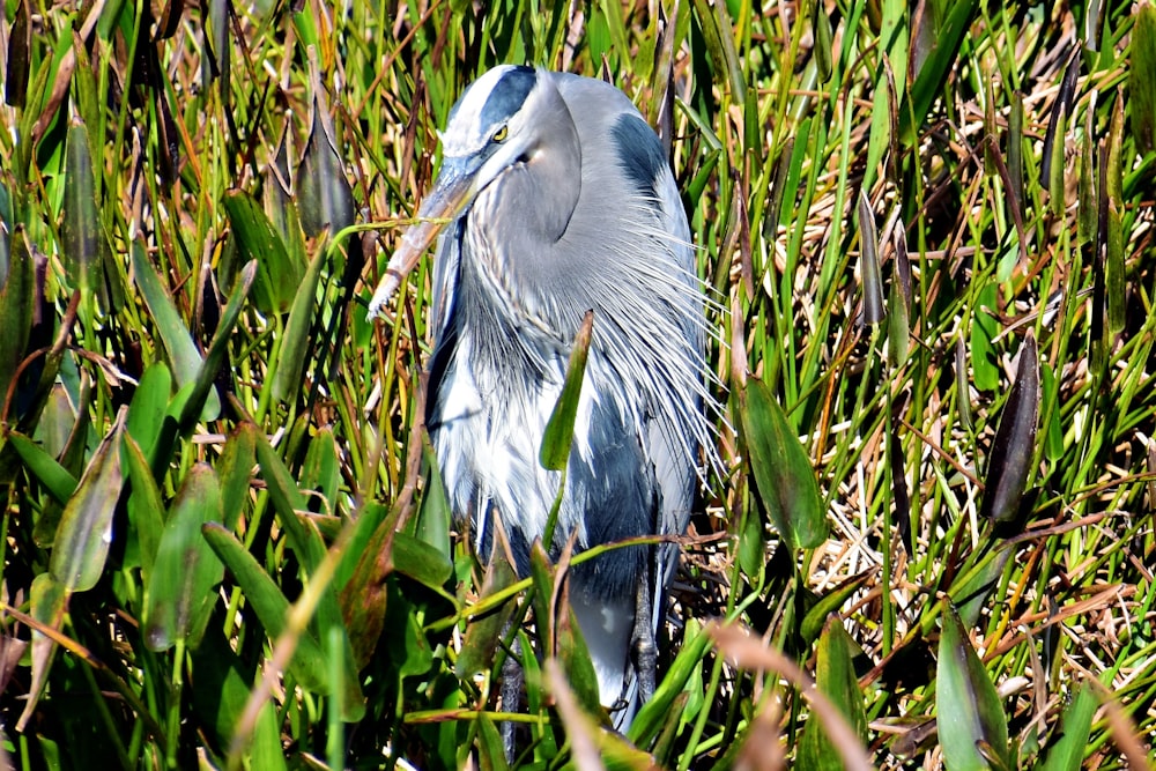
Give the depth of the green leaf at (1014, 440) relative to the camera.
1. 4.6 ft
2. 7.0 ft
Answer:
1
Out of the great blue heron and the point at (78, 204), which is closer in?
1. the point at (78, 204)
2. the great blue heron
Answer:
1
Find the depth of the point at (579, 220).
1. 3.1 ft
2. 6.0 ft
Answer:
2
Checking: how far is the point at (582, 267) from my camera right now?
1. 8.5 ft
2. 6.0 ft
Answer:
2
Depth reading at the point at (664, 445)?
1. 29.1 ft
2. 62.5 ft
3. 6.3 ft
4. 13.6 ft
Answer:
3
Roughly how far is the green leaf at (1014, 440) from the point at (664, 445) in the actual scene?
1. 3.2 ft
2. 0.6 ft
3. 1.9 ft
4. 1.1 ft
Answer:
3
